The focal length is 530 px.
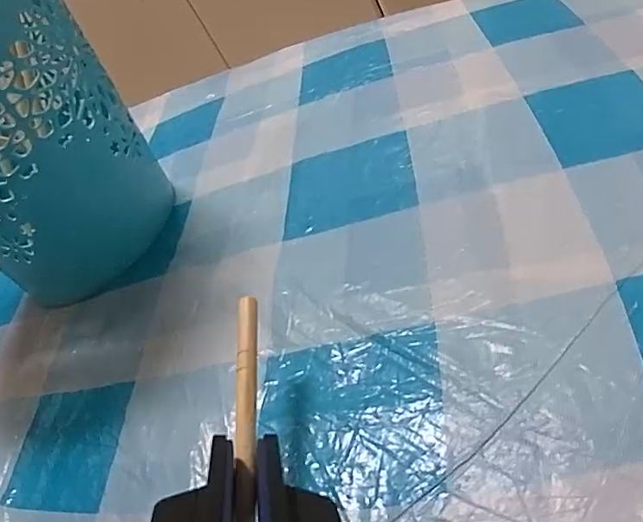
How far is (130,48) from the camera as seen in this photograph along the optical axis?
1144 millimetres

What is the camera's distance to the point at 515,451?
0.120m

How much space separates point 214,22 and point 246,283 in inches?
41.57

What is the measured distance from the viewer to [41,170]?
0.202 m

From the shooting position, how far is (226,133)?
30.8 centimetres

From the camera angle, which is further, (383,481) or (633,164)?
(633,164)

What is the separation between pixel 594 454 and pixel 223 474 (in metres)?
0.087

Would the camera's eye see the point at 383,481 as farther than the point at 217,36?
No

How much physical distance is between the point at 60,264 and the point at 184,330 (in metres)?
0.080

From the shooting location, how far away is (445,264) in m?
0.173

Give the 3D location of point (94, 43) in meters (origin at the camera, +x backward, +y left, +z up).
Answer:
(-1.131, 0.526, 0.543)

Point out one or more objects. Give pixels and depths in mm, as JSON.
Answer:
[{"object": "checked tablecloth", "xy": [589, 264], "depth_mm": 149}, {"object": "basket", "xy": [9, 134], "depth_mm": 185}]

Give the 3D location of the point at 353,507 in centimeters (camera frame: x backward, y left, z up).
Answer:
(-12.6, -1.0, -6.2)

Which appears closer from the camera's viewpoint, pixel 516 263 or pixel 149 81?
pixel 516 263

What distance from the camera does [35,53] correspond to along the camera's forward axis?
18.5 cm

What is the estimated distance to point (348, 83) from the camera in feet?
0.958

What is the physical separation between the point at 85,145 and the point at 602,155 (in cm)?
21.2

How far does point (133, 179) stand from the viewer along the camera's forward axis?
244 mm
